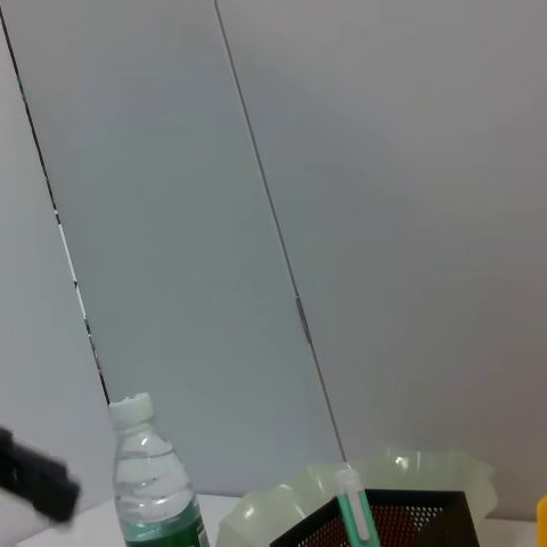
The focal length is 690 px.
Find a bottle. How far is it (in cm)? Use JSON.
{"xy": [156, 490], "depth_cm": 50.3}
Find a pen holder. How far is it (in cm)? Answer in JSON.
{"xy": [396, 519], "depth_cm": 36.9}
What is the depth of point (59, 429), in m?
0.95
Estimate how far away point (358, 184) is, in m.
0.62
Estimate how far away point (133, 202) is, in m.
0.87
